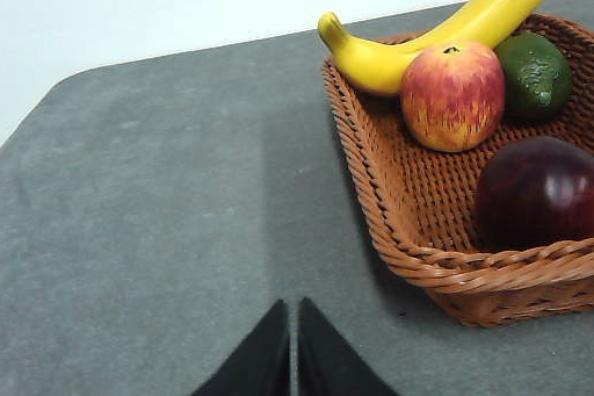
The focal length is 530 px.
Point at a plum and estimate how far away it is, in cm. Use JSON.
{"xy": [543, 193], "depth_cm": 24.3}
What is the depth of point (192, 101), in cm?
56.8
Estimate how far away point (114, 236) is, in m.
0.376
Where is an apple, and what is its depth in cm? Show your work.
Position in the image: (454, 95)
Edge pixels: (446, 43), (460, 151)
Apparent size = √((460 − 446)² + (151 − 43)²) = 109 px
Real size ≈ 7.4 cm
Depth = focal length × real size ÷ apparent size = 530 × 7.4 ÷ 109 = 36.0 cm
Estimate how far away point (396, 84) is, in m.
0.401
